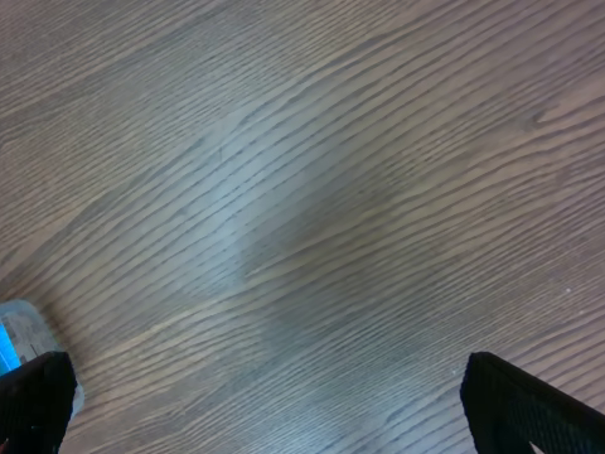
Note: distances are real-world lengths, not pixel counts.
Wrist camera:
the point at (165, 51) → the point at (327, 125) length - 149 millimetres
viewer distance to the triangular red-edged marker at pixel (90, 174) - no triangular red-edged marker visible
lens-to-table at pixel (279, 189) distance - 344 millimetres
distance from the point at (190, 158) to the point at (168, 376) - 192 millimetres
